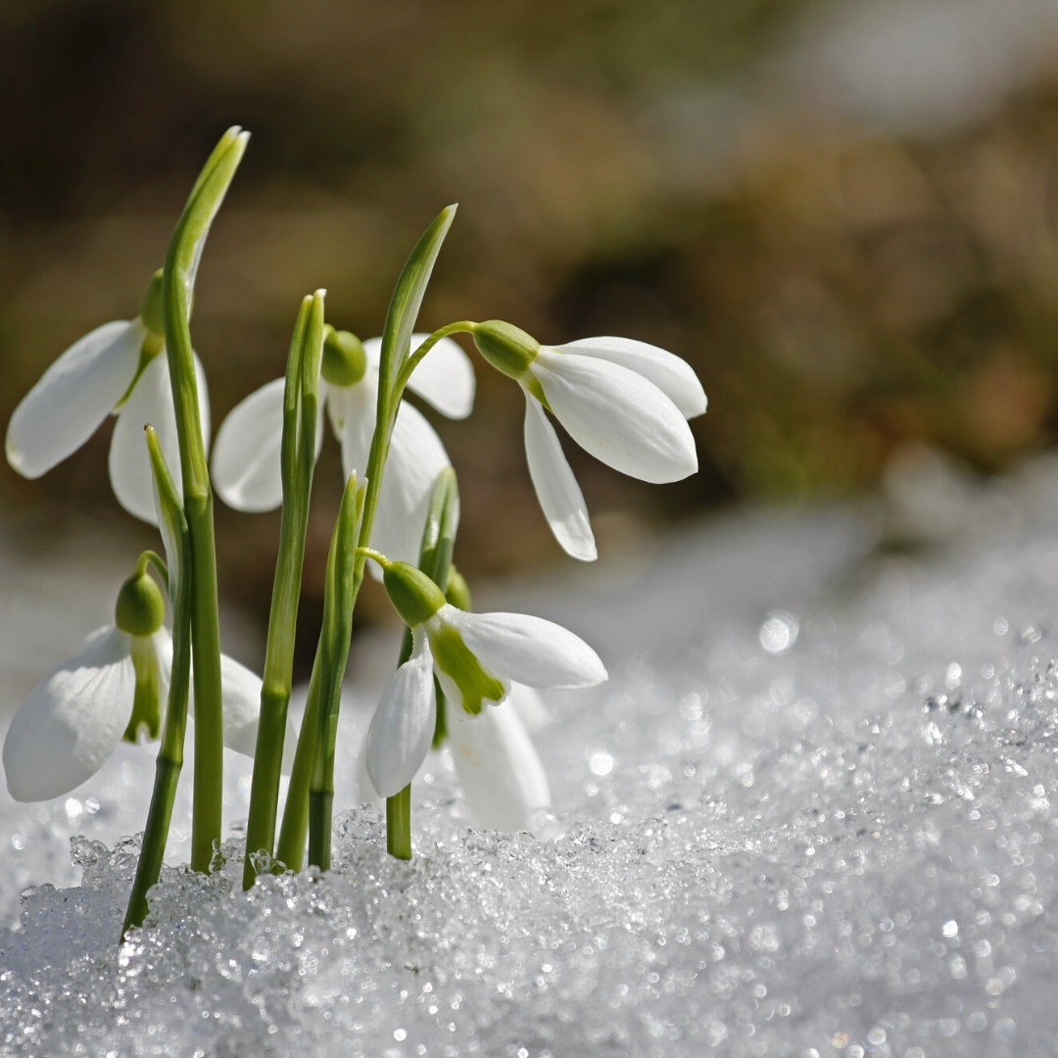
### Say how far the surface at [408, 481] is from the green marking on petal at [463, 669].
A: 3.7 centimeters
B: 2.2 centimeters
A

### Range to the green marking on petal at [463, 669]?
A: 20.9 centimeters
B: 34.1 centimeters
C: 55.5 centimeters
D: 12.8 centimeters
A

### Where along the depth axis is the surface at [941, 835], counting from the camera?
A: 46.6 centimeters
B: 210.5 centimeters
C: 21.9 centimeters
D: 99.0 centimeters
C

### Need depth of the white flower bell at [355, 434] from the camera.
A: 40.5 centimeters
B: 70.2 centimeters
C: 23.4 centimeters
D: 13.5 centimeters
C

